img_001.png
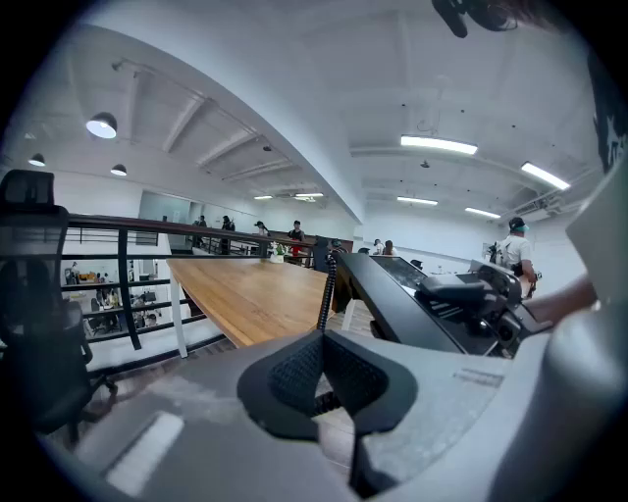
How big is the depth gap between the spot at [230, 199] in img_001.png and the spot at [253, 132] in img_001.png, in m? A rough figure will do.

Approx. 3.6m

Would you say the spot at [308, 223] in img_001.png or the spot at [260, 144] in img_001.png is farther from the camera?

The spot at [308, 223] in img_001.png

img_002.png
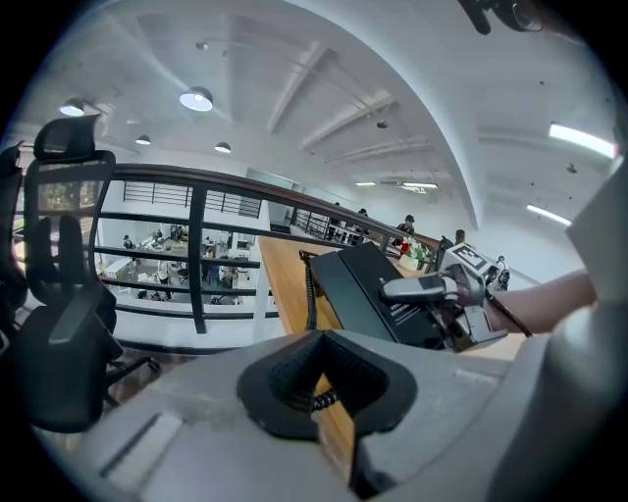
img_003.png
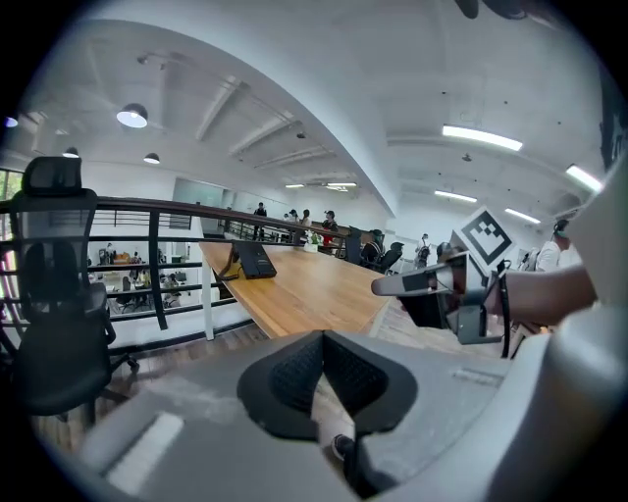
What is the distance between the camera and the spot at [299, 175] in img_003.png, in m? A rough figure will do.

Approx. 6.7m

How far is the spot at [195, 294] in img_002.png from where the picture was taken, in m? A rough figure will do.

Approx. 0.6m

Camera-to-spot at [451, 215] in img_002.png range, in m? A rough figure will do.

Approx. 4.1m

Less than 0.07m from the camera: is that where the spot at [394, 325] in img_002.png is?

No

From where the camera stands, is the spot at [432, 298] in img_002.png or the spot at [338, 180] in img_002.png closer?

The spot at [432, 298] in img_002.png

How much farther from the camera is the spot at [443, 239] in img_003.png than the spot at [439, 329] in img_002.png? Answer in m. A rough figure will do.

4.6m

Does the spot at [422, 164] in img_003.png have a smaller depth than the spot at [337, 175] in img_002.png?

Yes

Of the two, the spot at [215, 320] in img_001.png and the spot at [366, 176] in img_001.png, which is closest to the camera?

The spot at [215, 320] in img_001.png

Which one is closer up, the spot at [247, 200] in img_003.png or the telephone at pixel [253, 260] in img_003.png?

The telephone at pixel [253, 260] in img_003.png

